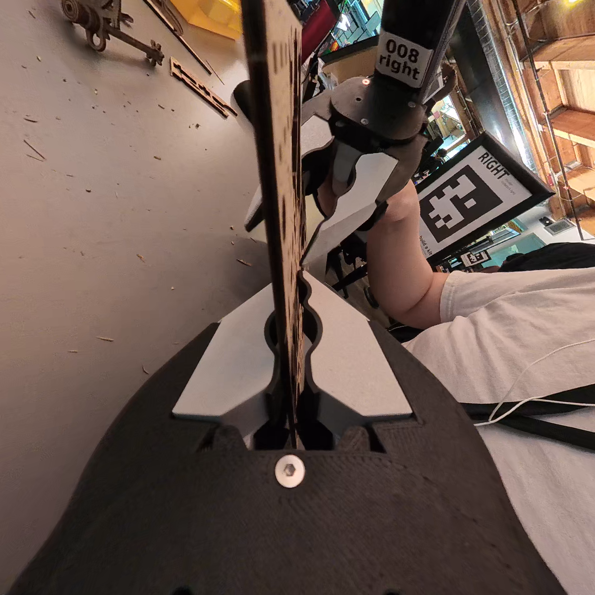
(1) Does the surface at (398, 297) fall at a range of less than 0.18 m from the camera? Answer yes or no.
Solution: no
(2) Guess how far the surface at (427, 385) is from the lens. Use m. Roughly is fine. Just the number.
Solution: 0.07
